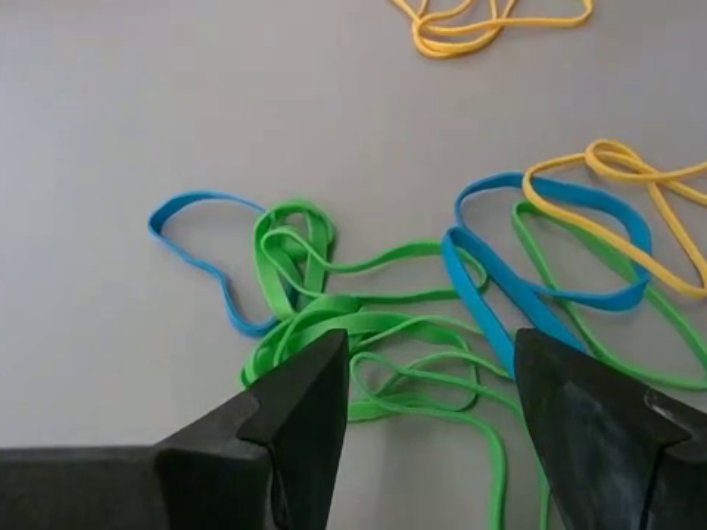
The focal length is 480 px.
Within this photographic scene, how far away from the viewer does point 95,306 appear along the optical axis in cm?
17.7

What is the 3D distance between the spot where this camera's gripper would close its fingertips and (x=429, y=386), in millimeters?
36

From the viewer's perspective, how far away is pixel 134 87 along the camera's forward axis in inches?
9.32

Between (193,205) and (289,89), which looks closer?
(193,205)

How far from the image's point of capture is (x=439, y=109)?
19.7 centimetres

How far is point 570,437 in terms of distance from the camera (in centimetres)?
7.7

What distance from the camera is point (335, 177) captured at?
18.8cm

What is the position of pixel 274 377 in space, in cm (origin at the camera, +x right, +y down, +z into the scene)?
(-1.3, 1.9, 8.0)

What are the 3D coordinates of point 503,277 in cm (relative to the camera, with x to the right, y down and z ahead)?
(4.8, 0.4, 15.0)

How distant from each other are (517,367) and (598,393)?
3.1cm

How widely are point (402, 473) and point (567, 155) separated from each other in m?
0.128

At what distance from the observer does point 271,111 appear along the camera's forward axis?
0.697 ft

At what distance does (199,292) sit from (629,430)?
0.473ft

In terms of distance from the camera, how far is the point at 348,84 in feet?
0.700

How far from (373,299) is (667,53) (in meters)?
0.166

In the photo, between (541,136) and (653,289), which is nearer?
(653,289)

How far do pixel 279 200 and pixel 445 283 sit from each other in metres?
0.073

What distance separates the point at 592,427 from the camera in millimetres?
70

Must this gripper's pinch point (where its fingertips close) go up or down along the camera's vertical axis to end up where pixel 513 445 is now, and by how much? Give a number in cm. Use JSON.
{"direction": "down", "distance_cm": 3.0}

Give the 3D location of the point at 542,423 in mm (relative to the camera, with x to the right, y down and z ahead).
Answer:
(36, 30, 88)

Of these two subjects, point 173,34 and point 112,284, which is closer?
point 112,284

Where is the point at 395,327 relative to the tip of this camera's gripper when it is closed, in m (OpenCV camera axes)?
(-0.005, -0.001, 0.037)

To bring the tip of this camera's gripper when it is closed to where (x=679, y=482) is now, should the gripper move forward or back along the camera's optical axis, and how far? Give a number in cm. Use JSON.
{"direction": "back", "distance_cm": 5.7}

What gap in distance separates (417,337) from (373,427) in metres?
0.030

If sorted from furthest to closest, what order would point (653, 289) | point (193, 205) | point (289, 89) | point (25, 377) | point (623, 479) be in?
1. point (289, 89)
2. point (193, 205)
3. point (25, 377)
4. point (653, 289)
5. point (623, 479)

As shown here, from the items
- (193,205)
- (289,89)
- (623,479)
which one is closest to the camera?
(623,479)

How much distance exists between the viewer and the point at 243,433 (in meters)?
0.062
